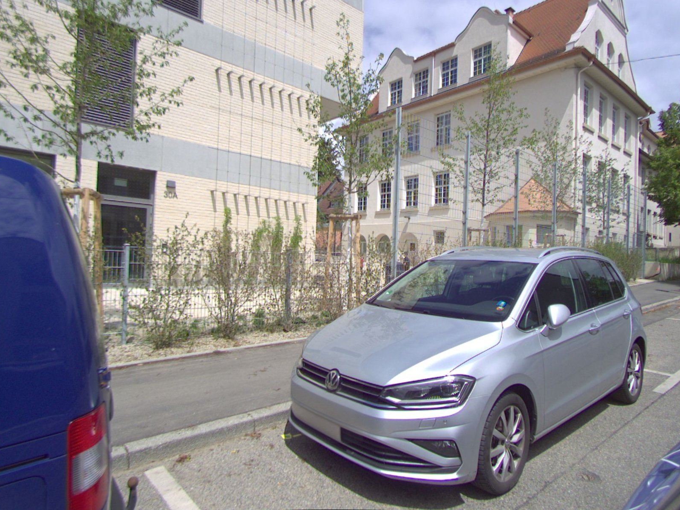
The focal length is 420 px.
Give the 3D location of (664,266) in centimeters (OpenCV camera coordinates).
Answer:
(1558, 50, 1915)

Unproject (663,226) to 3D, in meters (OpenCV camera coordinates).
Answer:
(37.28, -3.02, 45.85)

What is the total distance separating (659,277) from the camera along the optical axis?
19059mm

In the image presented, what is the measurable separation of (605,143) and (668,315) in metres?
18.9

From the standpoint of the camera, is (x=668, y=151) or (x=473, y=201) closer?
(x=473, y=201)

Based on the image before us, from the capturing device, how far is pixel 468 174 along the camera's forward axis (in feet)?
92.5

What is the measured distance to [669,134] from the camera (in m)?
36.2

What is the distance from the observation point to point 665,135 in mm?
36031

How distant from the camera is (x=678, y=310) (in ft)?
35.8

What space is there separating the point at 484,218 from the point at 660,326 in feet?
59.8

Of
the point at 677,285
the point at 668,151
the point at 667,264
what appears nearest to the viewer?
the point at 677,285

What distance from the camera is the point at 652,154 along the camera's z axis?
1617 inches

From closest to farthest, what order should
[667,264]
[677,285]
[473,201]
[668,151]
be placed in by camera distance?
[677,285], [667,264], [473,201], [668,151]

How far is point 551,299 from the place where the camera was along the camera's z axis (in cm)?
408

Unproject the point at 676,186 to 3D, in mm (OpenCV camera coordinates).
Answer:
(27682, -5179, 32703)

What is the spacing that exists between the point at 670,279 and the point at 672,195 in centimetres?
2040

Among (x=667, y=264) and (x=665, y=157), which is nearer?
(x=667, y=264)

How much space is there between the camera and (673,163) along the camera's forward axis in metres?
32.7

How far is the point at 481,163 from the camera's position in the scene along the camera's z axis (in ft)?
87.5

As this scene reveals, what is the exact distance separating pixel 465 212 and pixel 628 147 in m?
11.6

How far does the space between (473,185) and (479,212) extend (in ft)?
6.01

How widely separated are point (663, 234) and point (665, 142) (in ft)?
47.4
